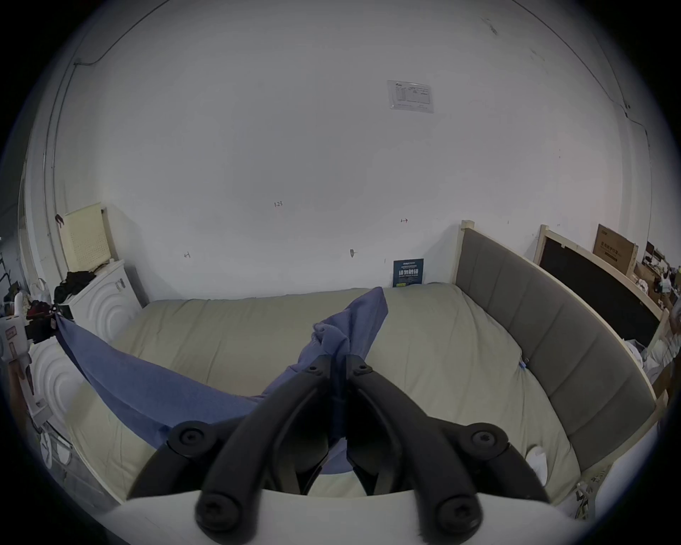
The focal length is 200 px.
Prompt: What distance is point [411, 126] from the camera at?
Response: Depth: 0.745 m.

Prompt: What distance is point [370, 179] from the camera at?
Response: Depth: 0.861 m.

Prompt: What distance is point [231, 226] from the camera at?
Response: Depth: 0.923 m.

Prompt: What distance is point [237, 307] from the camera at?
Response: Depth: 0.941 m.

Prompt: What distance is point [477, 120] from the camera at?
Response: Depth: 0.692 m.

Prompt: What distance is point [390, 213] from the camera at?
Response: Depth: 0.932 m.

